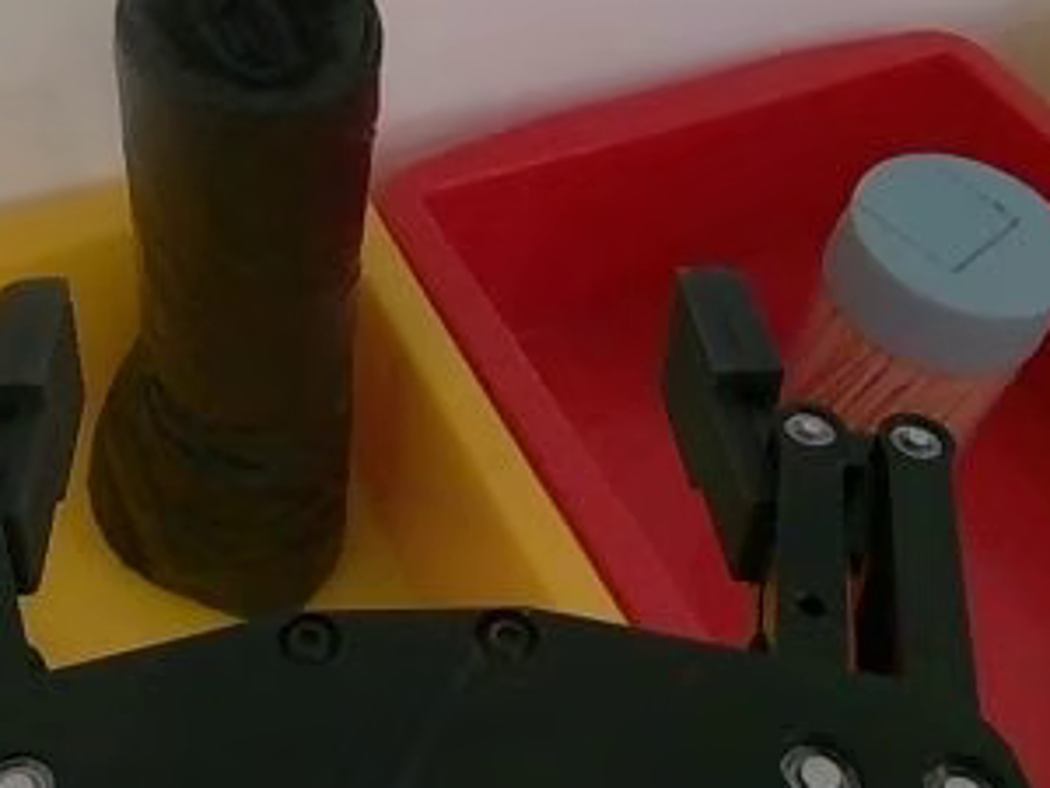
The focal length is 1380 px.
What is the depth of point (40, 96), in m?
0.31
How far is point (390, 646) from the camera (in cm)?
11.9
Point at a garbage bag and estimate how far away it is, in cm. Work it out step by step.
Position in the image: (236, 267)
Endpoints: (139, 263), (360, 276)
Size in pixels = √((360 − 139)² + (276 − 263)²) = 221 px
Actual size ≈ 3.9 cm
Depth = focal length × actual size ÷ size in pixels = 1380 × 3.9 ÷ 221 = 24.4 cm
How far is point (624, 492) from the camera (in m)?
0.35
